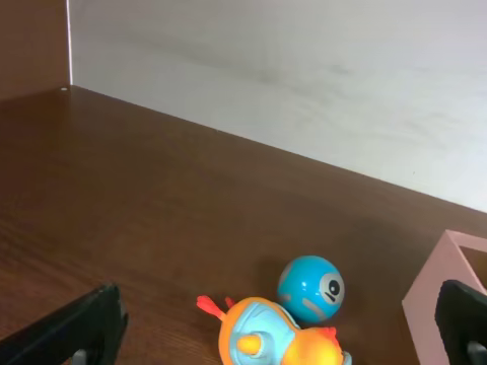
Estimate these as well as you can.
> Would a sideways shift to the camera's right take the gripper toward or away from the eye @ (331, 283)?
toward
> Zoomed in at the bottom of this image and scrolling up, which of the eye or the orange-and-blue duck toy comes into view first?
the orange-and-blue duck toy
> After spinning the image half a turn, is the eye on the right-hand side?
no
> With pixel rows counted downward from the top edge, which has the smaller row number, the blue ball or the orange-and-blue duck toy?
the blue ball
